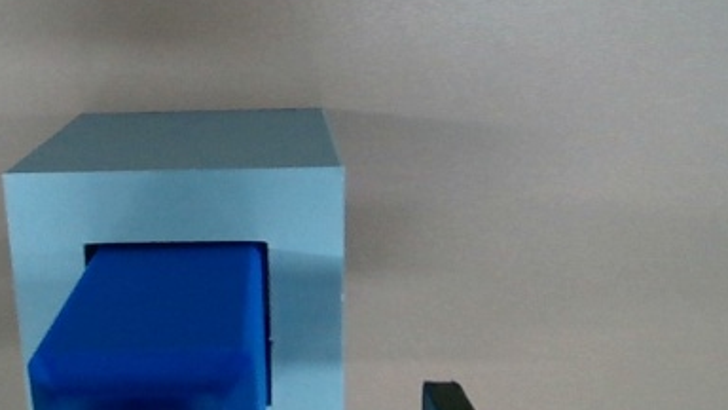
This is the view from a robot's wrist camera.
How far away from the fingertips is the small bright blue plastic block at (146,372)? 2.4 centimetres
